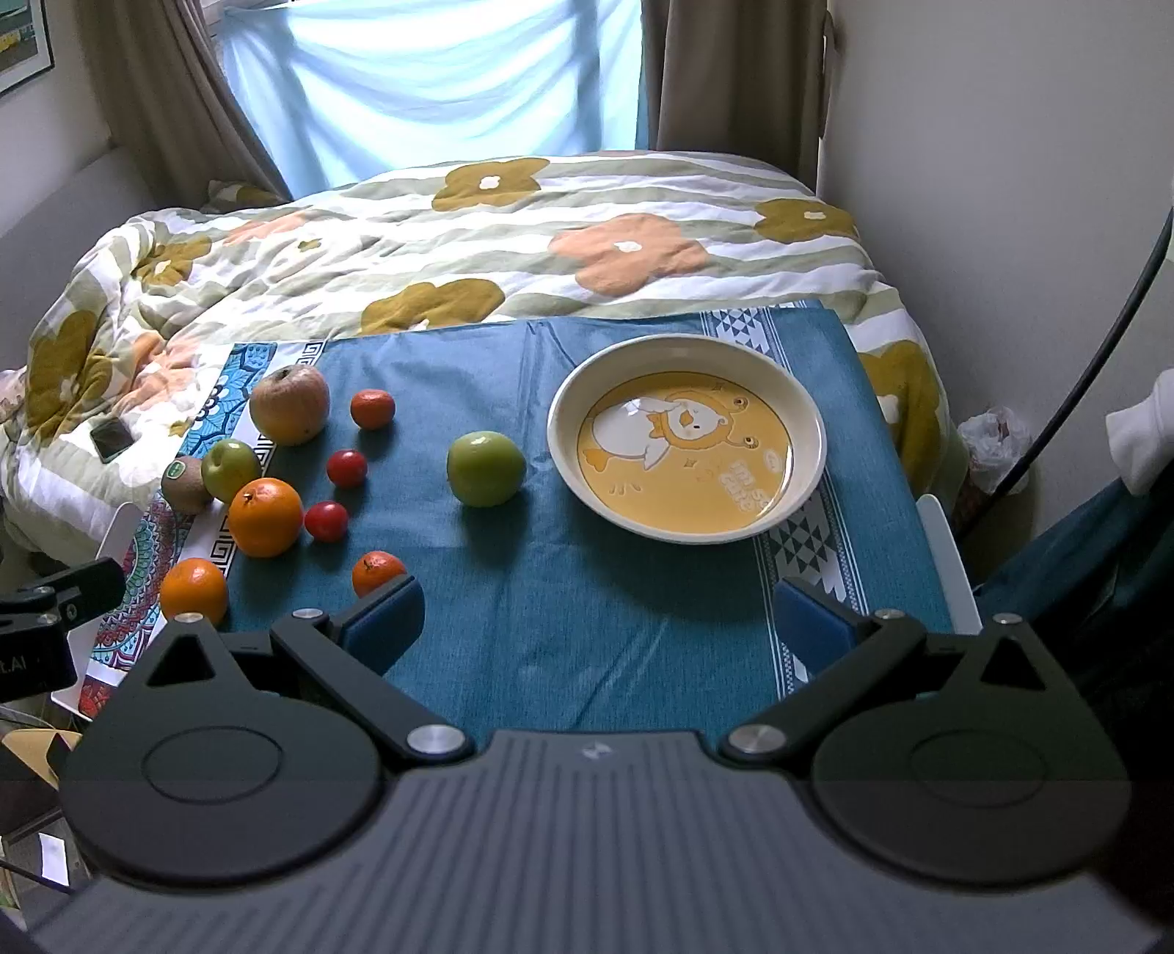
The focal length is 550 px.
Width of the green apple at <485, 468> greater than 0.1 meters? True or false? False.
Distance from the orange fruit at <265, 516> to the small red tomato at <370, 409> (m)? 0.129
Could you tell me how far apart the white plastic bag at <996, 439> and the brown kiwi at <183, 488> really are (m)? 1.085
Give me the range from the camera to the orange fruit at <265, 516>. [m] 0.331
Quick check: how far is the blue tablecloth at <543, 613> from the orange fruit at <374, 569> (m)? 0.110
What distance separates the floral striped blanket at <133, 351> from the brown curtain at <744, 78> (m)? 1.652
